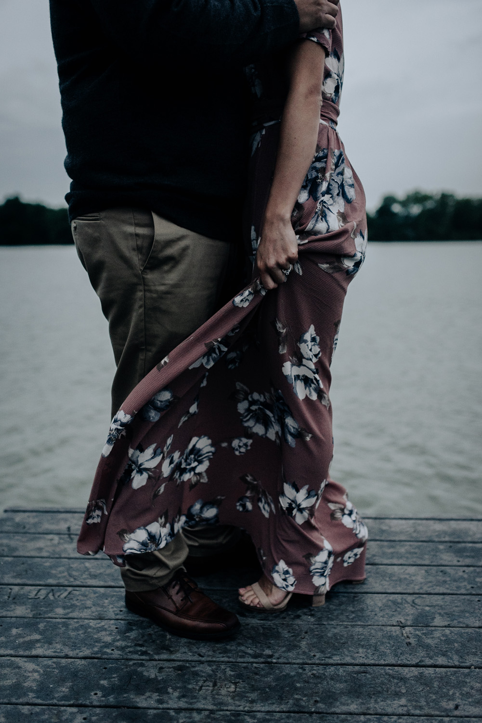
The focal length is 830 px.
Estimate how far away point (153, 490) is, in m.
2.031
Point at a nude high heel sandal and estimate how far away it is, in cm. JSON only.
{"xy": [265, 601], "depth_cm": 213.7}
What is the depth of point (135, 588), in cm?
209.3
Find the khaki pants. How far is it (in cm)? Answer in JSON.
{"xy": [152, 324], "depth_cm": 197.2}
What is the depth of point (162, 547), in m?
2.053
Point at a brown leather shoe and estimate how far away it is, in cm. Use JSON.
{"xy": [183, 609], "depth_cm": 206.1}
